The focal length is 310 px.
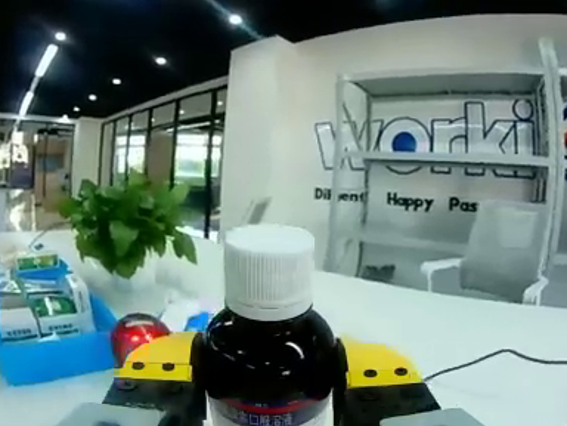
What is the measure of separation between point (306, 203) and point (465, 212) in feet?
4.720

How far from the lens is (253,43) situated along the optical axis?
122.09 inches

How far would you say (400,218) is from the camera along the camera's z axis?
8.011 feet

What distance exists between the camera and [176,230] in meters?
0.758

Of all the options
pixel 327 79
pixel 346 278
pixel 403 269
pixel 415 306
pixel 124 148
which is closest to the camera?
pixel 415 306

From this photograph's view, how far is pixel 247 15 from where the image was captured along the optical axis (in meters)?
2.713

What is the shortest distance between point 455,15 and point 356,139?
1.472m

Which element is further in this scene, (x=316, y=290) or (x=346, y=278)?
(x=346, y=278)

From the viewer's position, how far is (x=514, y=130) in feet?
5.952

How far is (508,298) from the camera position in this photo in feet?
4.024

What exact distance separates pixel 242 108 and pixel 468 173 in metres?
2.342

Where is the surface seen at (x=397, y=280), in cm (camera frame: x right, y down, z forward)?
(90.8, 54.7, 234.8)

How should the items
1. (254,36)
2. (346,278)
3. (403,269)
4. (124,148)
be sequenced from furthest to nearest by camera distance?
1. (124,148)
2. (254,36)
3. (403,269)
4. (346,278)

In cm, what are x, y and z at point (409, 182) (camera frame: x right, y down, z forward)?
(101.7, -23.1, 237.4)

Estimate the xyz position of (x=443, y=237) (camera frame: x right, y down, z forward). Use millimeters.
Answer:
(1252, 210, 2228)

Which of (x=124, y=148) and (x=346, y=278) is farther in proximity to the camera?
(x=124, y=148)

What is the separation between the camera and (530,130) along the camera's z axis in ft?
5.668

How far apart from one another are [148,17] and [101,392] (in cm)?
350.2

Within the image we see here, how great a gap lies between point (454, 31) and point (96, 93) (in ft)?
18.837

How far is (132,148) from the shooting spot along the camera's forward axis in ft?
18.968

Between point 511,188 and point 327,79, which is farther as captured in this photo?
point 327,79

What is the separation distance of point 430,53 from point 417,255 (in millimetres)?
1610

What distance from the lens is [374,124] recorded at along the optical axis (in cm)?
250.8
